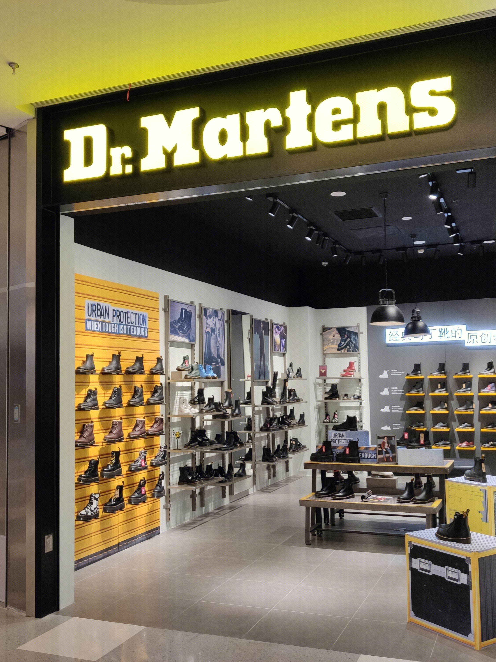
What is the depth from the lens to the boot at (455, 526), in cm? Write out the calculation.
Edges: (435, 534), (470, 534)
Actual size parallel to the image plane ≈ 23.6 cm
Size in the image = 470 − 435 = 35 px
Focal length ≈ 660 px
Depth = focal length × actual size ÷ size in the image = 660 × 23.6 ÷ 35 = 445.0 cm
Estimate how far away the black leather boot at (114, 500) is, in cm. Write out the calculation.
Edges: (122, 485), (104, 512)
Actual size parallel to the image plane ≈ 31.2 cm
Size in the image = √((122 − 104)² + (512 − 485)²) = 32 px
Depth = focal length × actual size ÷ size in the image = 660 × 31.2 ÷ 32 = 643.5 cm
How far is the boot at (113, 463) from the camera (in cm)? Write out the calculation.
Edges: (113, 450), (113, 477)
Actual size parallel to the image plane ≈ 25.5 cm
Size in the image = 477 − 450 = 27 px
Depth = focal length × actual size ÷ size in the image = 660 × 25.5 ÷ 27 = 623.3 cm
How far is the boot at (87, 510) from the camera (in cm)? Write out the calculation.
Edges: (90, 494), (90, 520)
Actual size parallel to the image plane ≈ 24.1 cm
Size in the image = 520 − 494 = 26 px
Depth = focal length × actual size ÷ size in the image = 660 × 24.1 ÷ 26 = 611.8 cm
